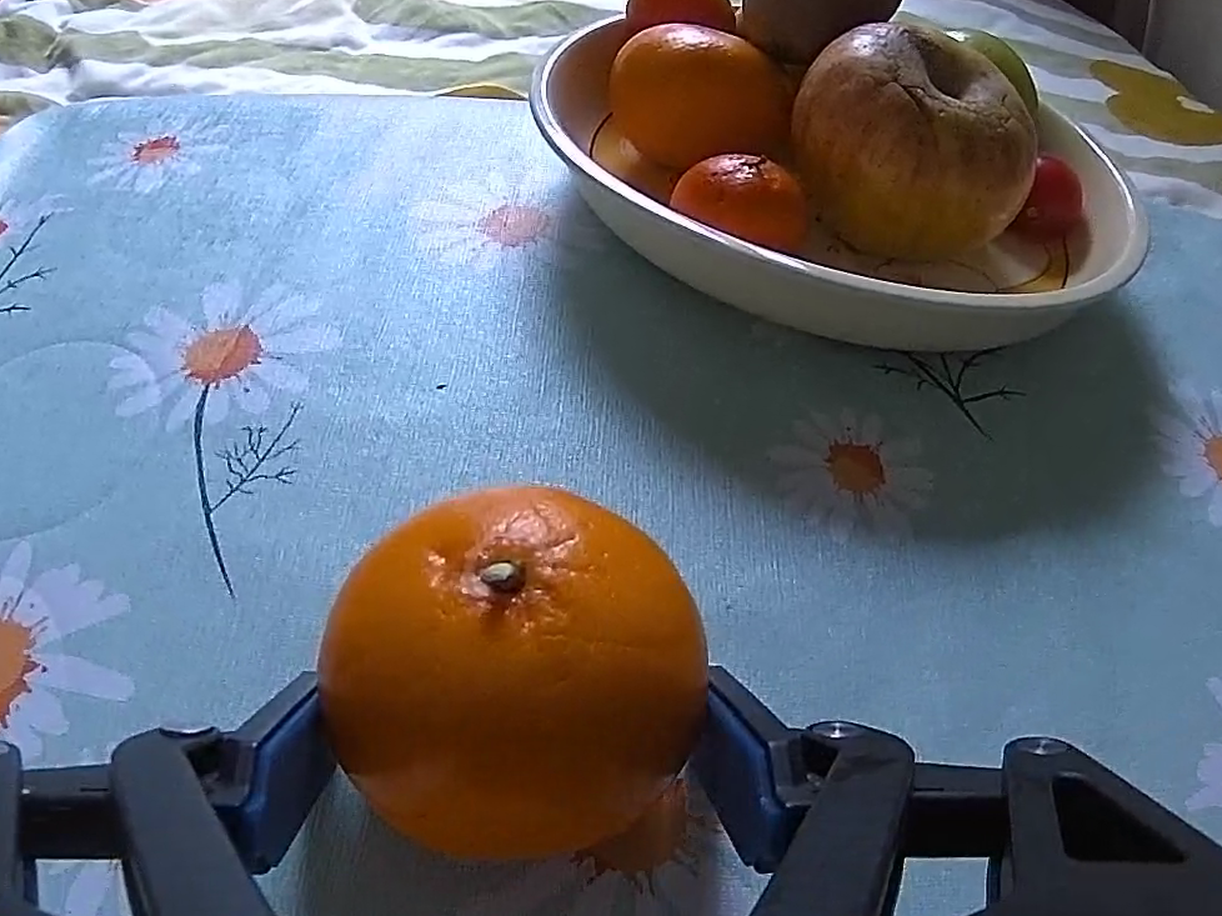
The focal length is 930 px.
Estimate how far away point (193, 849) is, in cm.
7.7
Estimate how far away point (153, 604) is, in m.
0.181
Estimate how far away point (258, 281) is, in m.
0.254
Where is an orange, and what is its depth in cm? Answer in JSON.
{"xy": [511, 649], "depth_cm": 11.4}
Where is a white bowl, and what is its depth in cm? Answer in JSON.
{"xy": [851, 299], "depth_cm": 20.0}
